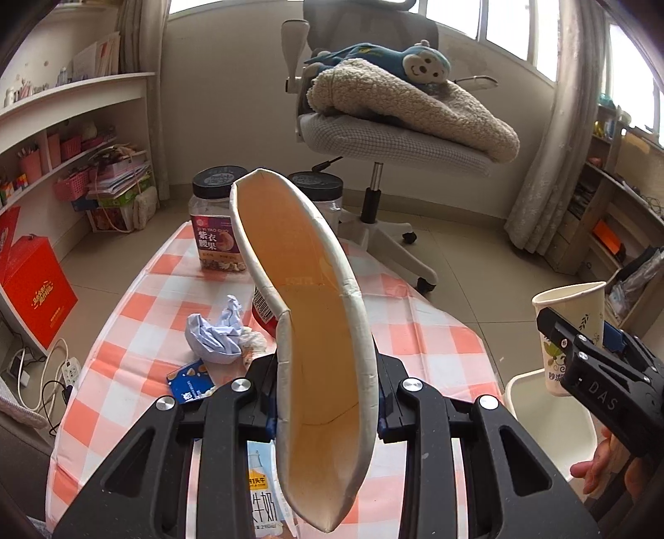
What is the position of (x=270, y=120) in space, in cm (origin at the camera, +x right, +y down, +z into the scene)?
(-26.1, -71.6, 101.6)

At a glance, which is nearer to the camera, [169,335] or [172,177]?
[169,335]

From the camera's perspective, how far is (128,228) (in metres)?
0.94

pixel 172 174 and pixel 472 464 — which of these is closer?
pixel 472 464

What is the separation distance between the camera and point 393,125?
45.3 centimetres

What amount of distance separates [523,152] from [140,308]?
178.0 centimetres

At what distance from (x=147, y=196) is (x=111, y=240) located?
281mm

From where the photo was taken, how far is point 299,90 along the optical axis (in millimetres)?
650

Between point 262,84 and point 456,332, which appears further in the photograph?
point 262,84

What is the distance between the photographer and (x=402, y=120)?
430 millimetres

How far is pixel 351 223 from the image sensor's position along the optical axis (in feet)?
2.76

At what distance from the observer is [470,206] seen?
1.29 metres

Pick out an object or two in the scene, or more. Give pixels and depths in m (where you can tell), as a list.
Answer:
- checked tabletop (137, 307): 0.341 m
- squashed red instant-noodle paper bowl (319, 332)

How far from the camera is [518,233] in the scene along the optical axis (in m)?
1.11

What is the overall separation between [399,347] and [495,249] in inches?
46.17

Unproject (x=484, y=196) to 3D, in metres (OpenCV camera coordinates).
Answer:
(0.921, -0.456, 1.235)

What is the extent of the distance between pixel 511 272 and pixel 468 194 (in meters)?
0.51

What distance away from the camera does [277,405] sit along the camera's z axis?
7.1 cm
